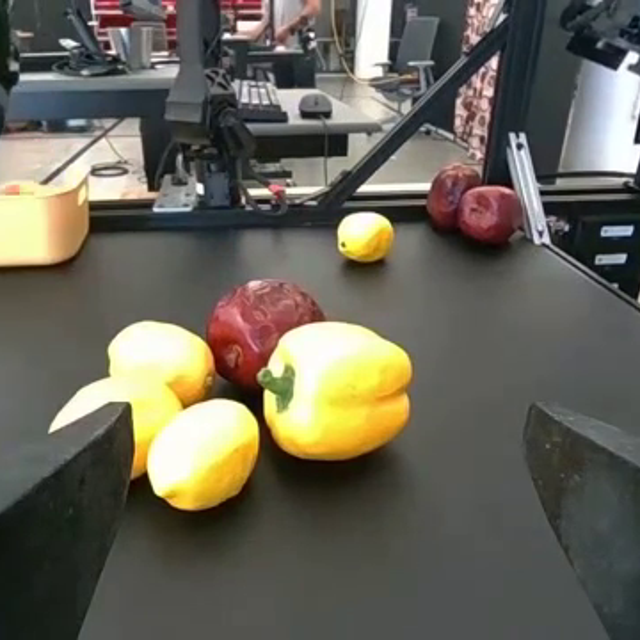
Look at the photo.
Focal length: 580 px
Prompt: Taking error as where the robot ended minus where it should be, in image x increasing rightward: if it should be at the yellow bell pepper at [336, 376] but ended at the yellow lemon at [207, 445], is the error negative or positive?
Response: negative

Prompt: If this photo were rotated a quarter turn counterclockwise, would the yellow bell pepper at [336, 376] end up below or above the yellow lemon at [207, 445]?
Response: above

